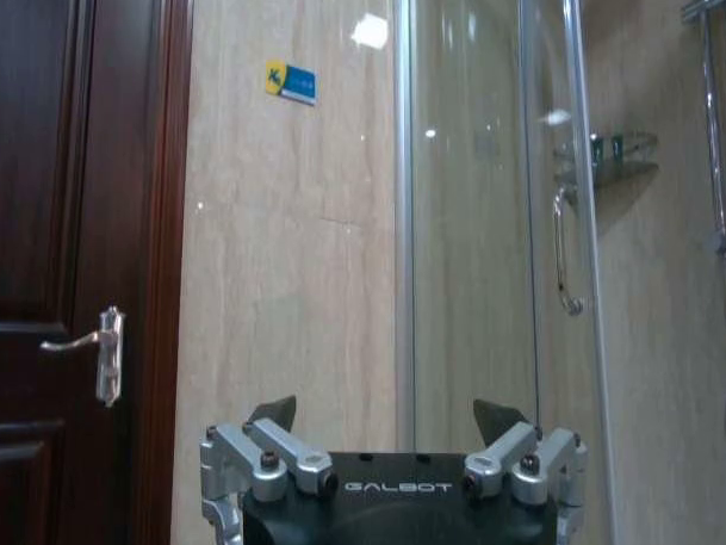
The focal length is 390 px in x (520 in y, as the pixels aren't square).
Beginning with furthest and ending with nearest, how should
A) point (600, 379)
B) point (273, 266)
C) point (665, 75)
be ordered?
point (665, 75)
point (273, 266)
point (600, 379)

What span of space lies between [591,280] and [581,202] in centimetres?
9.8

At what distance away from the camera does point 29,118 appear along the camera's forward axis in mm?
757

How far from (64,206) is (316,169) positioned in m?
0.506

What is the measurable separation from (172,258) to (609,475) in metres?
0.781

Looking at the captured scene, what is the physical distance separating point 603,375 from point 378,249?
52.1cm

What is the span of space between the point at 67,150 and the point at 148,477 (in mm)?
510

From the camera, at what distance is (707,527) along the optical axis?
103.1 centimetres

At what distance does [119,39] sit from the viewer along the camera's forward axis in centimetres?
84.2

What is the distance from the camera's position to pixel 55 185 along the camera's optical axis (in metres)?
0.763

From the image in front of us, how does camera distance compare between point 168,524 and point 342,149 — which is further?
point 342,149

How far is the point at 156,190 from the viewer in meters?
0.742

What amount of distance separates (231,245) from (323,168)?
252mm

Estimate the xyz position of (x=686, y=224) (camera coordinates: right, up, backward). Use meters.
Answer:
(0.969, 0.107, -1.147)

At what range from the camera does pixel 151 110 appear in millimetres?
770

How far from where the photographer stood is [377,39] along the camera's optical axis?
1.025 meters

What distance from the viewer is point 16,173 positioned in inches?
29.04

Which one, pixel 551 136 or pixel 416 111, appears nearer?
pixel 551 136

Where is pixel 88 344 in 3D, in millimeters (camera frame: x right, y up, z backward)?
(-525, -103, -740)

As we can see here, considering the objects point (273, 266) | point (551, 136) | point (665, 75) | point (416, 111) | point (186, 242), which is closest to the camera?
point (551, 136)

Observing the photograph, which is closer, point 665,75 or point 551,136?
point 551,136

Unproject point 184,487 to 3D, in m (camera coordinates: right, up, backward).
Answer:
(-0.331, -0.298, -0.711)

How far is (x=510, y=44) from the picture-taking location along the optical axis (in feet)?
2.452
